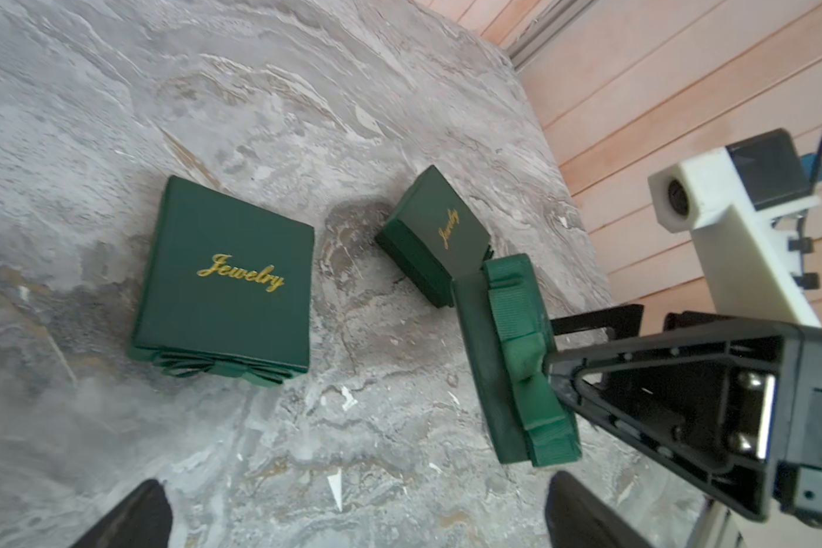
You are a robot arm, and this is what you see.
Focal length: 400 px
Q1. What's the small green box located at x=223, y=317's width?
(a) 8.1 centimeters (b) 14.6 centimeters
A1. (a)

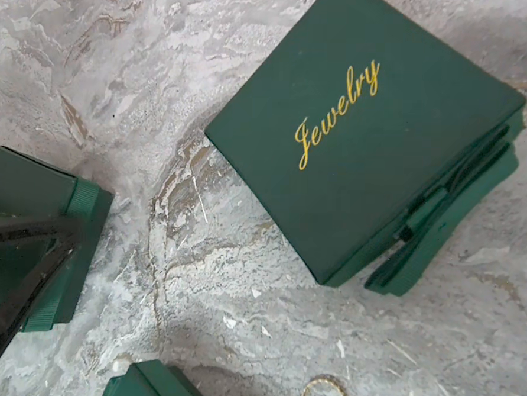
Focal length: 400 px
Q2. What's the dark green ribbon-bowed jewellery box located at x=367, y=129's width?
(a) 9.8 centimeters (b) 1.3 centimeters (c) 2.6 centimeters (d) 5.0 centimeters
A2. (a)

